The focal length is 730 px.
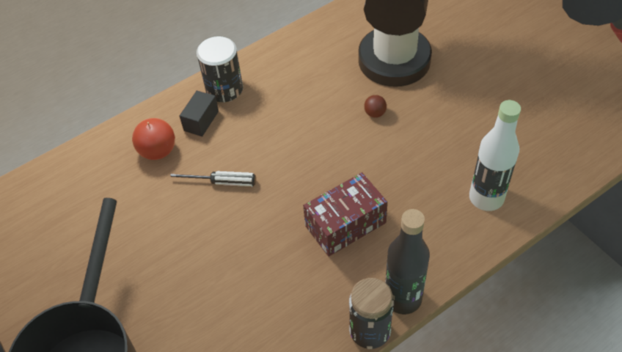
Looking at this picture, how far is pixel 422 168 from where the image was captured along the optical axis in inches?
51.07

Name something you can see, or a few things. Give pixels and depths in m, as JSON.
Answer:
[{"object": "box", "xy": [345, 213], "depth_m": 1.169}, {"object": "bottle", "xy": [496, 160], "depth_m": 1.126}, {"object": "can", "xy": [220, 68], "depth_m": 1.332}]

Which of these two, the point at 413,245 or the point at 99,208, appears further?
the point at 99,208

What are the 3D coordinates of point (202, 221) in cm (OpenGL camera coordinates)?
(-18.6, -7.9, -125.2)

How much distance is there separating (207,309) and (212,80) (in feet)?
1.448

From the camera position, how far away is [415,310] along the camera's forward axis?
113.5 cm

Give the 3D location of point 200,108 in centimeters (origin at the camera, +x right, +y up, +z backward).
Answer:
(-20.4, 12.4, -134.4)

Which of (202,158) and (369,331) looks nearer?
(369,331)

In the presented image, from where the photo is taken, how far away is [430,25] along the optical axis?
4.958 feet

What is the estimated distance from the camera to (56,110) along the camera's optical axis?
101.64 inches

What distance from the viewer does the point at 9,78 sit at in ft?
8.815

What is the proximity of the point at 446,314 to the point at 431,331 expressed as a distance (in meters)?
0.066

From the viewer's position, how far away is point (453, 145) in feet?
4.343

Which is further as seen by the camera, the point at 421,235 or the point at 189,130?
the point at 189,130

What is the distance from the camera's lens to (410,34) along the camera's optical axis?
1.348m

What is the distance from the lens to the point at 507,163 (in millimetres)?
1130

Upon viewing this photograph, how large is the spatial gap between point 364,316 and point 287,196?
328 mm

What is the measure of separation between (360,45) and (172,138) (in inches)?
16.41
